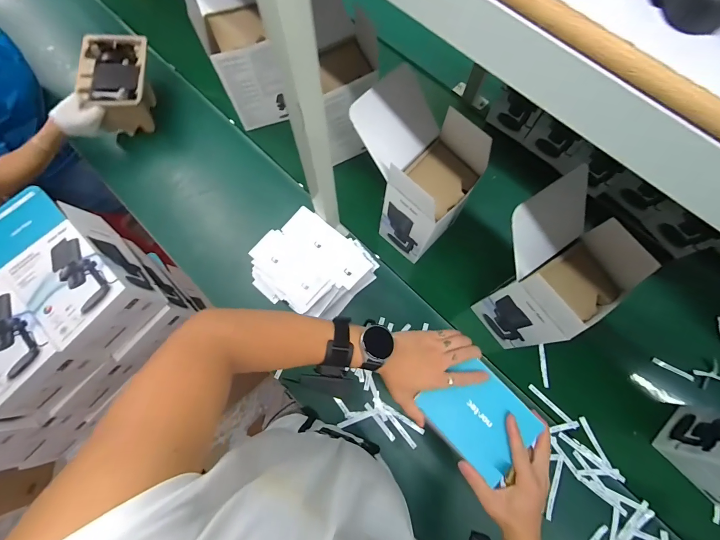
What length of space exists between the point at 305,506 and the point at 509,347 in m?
0.53

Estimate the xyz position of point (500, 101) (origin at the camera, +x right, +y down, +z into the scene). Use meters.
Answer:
(0.355, -0.426, 0.834)

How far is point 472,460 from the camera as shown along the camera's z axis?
45.0cm

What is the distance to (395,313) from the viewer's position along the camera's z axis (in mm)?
745

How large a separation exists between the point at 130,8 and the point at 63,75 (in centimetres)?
30.9

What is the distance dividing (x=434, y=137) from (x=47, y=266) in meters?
0.78

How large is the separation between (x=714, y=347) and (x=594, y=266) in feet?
1.40

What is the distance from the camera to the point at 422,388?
45.5 cm

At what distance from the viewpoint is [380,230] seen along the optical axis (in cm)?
78.4

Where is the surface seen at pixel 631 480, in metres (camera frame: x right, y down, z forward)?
(0.633, 0.489, 0.769)

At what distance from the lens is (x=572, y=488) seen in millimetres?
628

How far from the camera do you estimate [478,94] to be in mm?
901

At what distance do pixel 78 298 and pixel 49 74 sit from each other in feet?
2.91

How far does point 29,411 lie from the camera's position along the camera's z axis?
2.000 ft

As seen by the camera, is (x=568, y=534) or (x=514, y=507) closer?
(x=514, y=507)

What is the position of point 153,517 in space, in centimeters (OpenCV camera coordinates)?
(-11.7, 14.1, 18.8)

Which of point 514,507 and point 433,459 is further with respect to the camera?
point 433,459

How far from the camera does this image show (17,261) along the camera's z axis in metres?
0.64

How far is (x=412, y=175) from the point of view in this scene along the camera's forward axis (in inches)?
23.68

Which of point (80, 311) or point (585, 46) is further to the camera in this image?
point (80, 311)

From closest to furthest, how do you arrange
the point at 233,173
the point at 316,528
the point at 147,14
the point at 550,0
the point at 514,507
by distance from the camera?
the point at 550,0 → the point at 316,528 → the point at 514,507 → the point at 233,173 → the point at 147,14

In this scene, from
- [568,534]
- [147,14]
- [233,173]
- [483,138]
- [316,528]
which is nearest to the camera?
[316,528]

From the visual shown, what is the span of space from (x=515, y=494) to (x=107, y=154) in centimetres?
115.9
